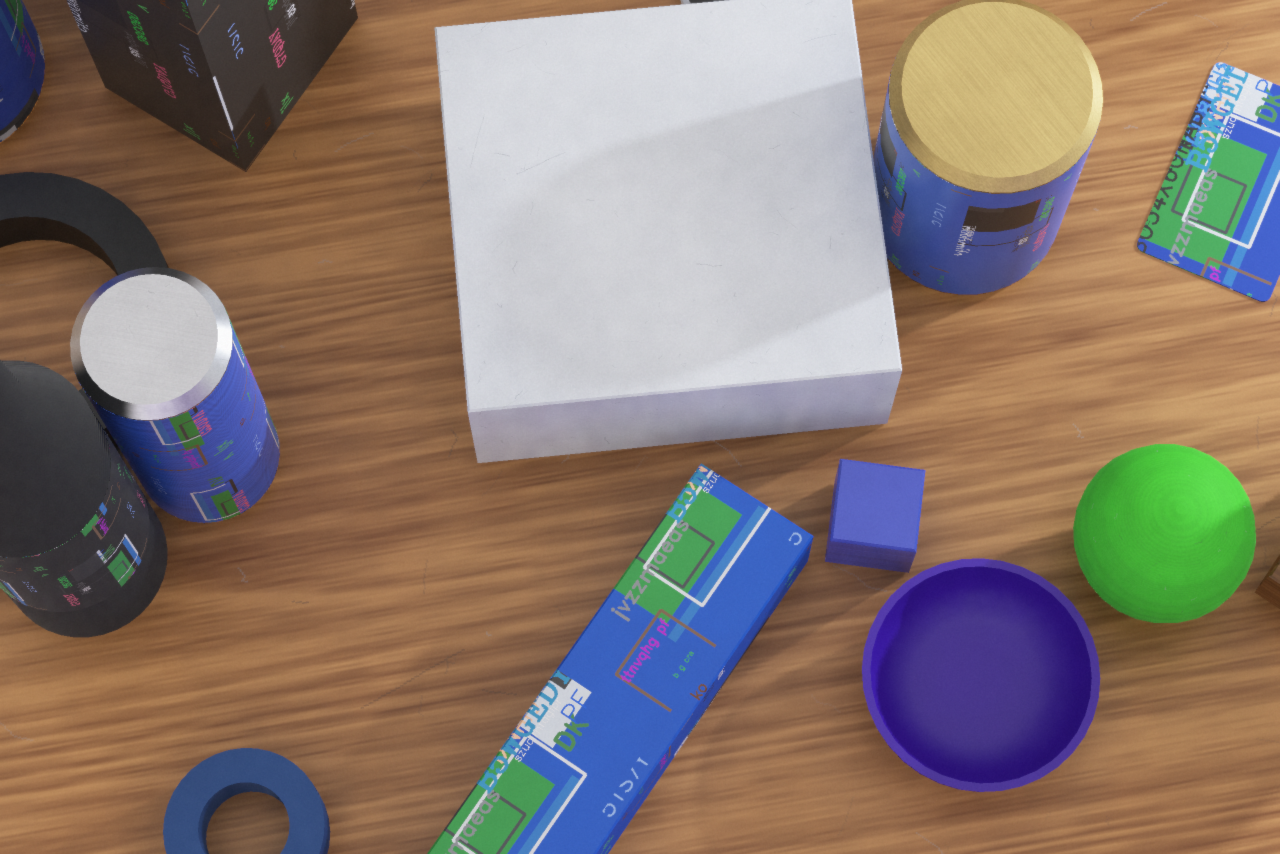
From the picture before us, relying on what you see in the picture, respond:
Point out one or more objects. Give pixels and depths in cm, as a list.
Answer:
- box [665,227]: 99.4 cm
- can [983,143]: 95.3 cm

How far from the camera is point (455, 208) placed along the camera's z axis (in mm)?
996

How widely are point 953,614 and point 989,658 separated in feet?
0.067

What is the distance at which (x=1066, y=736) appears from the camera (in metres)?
0.984

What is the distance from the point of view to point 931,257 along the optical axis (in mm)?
1021

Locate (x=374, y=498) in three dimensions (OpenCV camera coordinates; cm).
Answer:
(-9.8, 2.6, 103.0)

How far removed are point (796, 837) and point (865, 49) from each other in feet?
1.013

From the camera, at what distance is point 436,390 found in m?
1.042

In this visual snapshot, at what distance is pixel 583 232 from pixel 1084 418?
203mm

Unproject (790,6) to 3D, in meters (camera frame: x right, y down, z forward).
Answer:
(0.055, -0.154, 1.019)

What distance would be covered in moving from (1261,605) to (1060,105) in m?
0.203

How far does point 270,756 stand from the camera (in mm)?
982

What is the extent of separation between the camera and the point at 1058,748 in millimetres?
982

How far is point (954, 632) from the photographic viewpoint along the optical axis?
101.1 cm

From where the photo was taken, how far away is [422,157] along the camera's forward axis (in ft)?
3.512

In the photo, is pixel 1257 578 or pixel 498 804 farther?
pixel 1257 578

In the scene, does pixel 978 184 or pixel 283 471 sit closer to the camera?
pixel 978 184
